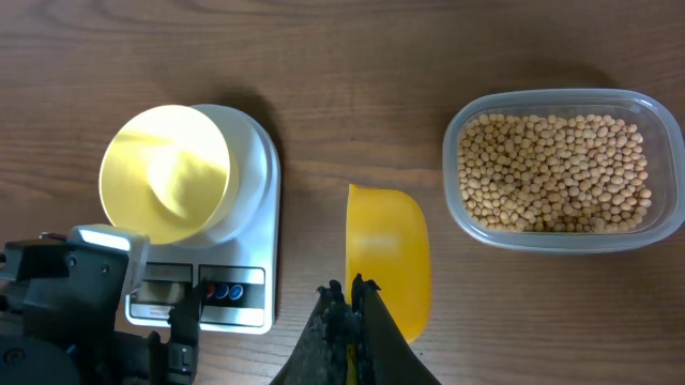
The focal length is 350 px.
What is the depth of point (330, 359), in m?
0.06
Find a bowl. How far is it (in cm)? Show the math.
Location: (628, 106)
Endpoints: (564, 89), (564, 252)
Apparent size = 252 - 89 = 163 px
Physical size ≈ 12.2 cm
Depth = focal length × physical size / apparent size = 350 × 12.2 / 163 = 26.2 cm
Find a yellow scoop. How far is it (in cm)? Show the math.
Location: (386, 244)
Endpoints: (346, 263), (429, 263)
Apparent size = 429 - 346 = 83 px
Physical size ≈ 2.8 cm
Depth = focal length × physical size / apparent size = 350 × 2.8 / 83 = 11.8 cm
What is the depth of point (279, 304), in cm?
33.5
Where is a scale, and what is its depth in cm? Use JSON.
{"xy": [227, 256], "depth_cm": 32.9}
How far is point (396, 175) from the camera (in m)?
0.34
